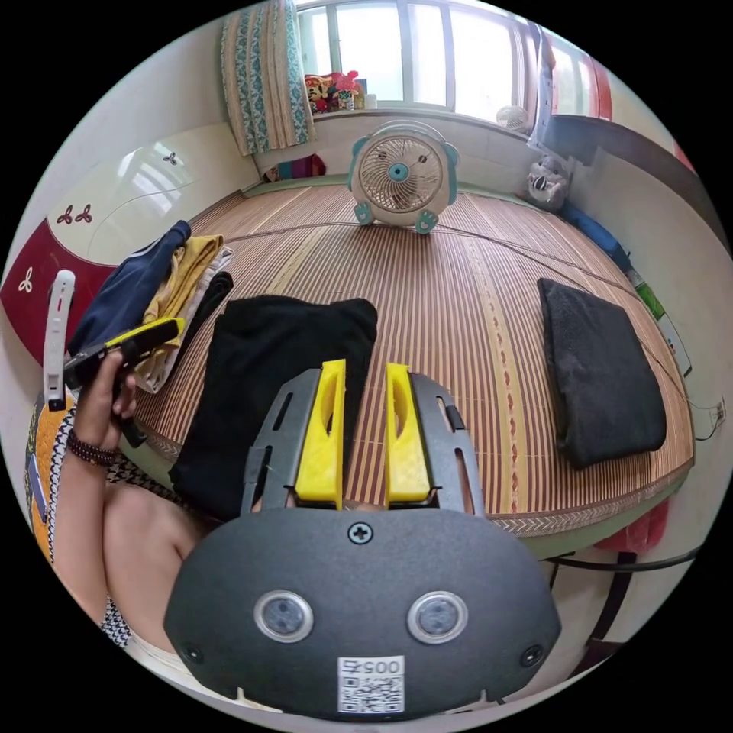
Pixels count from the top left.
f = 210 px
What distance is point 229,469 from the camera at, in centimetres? 23.2 cm.
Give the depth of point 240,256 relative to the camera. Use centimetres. 54.6 cm.
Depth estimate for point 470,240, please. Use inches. 20.5 in.
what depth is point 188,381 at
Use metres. 0.316 m.
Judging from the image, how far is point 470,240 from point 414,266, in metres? 0.252 m.
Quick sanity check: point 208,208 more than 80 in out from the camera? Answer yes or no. No.
